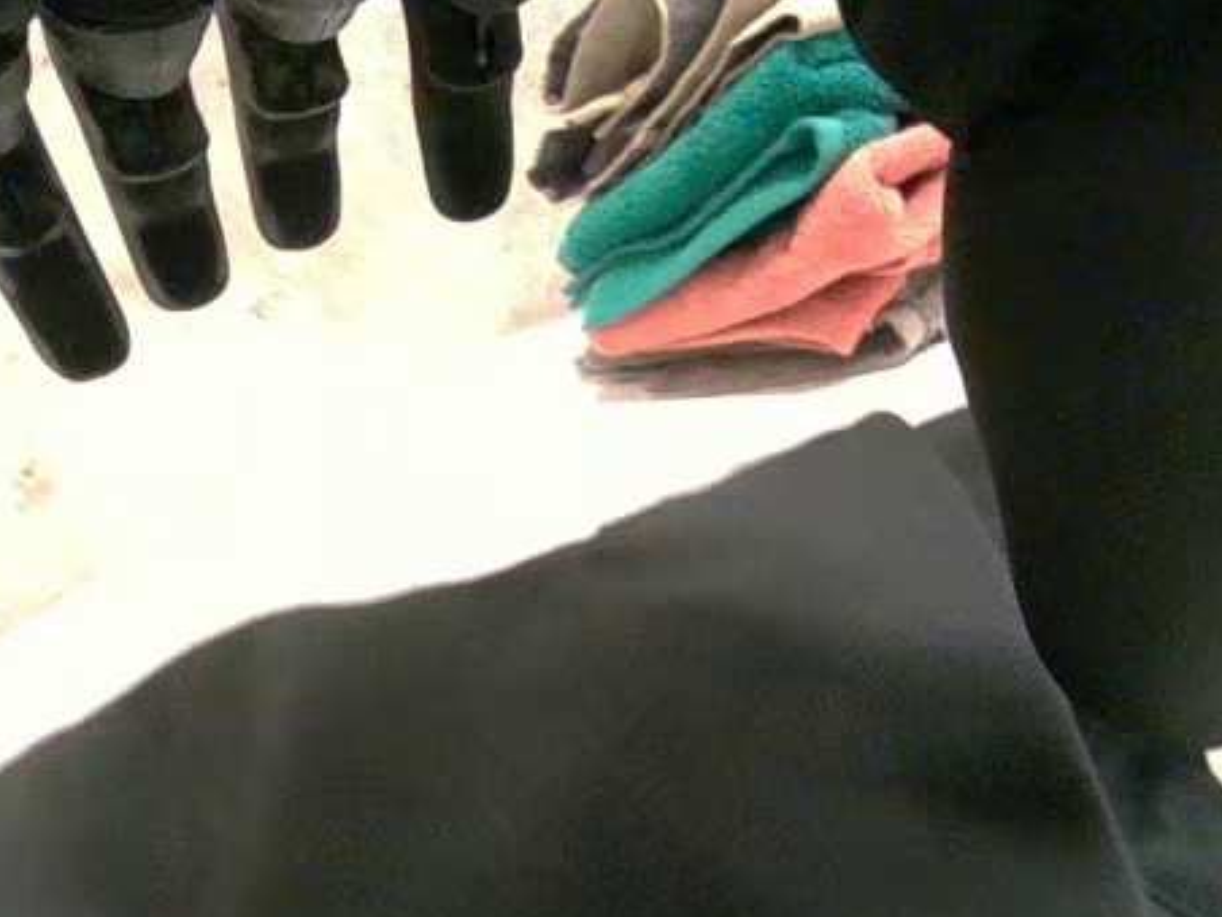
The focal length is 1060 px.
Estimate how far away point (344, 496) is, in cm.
63.0
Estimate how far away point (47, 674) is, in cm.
52.4
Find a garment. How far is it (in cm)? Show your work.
Position in the image: (815, 285)
Edges: (767, 238), (847, 353)
Size in the image = √((847 − 767)² + (353 − 238)²) = 140 px
True size ≈ 6.4 cm
Distance = focal length × true size / size in the image = 1060 × 6.4 / 140 = 48.5 cm
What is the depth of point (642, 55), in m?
0.517
